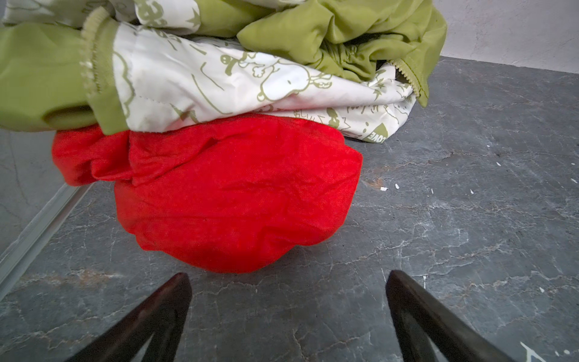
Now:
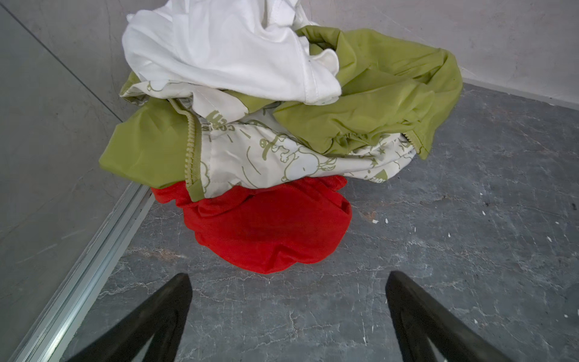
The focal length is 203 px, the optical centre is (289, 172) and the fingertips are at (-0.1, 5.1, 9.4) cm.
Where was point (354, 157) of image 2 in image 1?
[352, 81]
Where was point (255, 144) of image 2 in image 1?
[213, 61]
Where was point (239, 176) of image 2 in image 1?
[189, 89]
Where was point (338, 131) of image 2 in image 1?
[330, 18]
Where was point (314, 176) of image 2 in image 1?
[303, 103]
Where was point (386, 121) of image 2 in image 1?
[387, 15]
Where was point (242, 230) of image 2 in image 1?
[204, 195]
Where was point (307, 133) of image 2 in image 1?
[287, 32]
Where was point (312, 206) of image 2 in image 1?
[309, 143]
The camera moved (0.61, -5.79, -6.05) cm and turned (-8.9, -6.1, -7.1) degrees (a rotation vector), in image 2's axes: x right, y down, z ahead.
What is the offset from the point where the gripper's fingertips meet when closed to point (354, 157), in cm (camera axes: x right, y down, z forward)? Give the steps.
Match in image 1: (352, 81)
Lens distortion: small
With the camera's turn undone = (352, 81) rotated by (8.9, 6.1, 7.1) degrees = (398, 46)
Shift in y = 46 - 157 = -111 px
Pixels from centre = 46 - 172 = -126 px
Depth = (focal length · move down - pixels from centre · move ahead) / shift = (203 · (-5.79) - (-126) · (-6.05)) / (-111) = (-1175.37 - 762.3) / (-111) = -1937.67 / (-111) = 17.5 cm
Right of the camera = (x - centre x) · depth / focal length = (354 - 289) · 17.5 / 203 = 5.6 cm
Down from the camera = (y - centre y) · depth / focal length = (157 - 172) · 17.5 / 203 = -1.3 cm
From the fingertips = (right, down, depth) - fingertips = (5.6, -1.3, 17.5) - (-0.1, 5.1, 9.4) = (5.7, -6.4, 8.1) cm
Between the fingers? no
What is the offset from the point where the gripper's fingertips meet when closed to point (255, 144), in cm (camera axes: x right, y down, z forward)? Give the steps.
Match in image 1: (213, 61)
Lens distortion: small
With the camera's turn undone = (213, 61) rotated by (8.9, 6.1, 7.1) degrees = (247, 12)
Shift in y = 12 - 144 = -132 px
Pixels from centre = 12 - 172 = -160 px
Depth = (focal length · move down - pixels from centre · move ahead) / shift = (203 · (-5.79) - (-160) · (-6.05)) / (-132) = (-1175.37 - 968) / (-132) = -2143.37 / (-132) = 16.2 cm
Right of the camera ≈ -2.8 cm
Down from the camera ≈ -2.0 cm
From the fingertips = (right, down, depth) - fingertips = (-2.8, -2.0, 16.2) - (-0.1, 5.1, 9.4) = (-2.7, -7.1, 6.8) cm
Between the fingers? no
